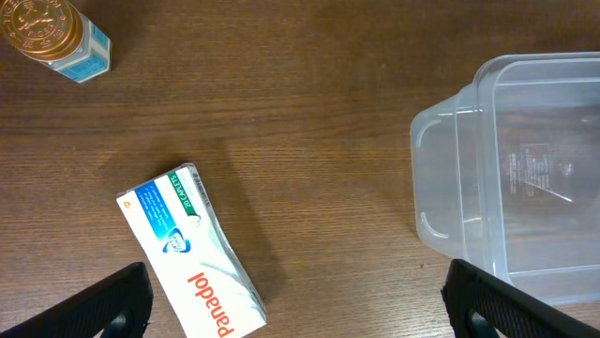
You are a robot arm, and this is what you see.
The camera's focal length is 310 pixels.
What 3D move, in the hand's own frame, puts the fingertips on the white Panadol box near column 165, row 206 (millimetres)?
85 mm to the left, 32 mm down, 90 mm forward

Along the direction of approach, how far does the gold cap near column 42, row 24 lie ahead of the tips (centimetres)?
11.8 cm

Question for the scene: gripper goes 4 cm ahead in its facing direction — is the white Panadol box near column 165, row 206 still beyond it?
yes

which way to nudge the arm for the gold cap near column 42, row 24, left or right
left

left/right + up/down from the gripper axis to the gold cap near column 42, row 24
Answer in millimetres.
146 mm to the left, 71 mm up

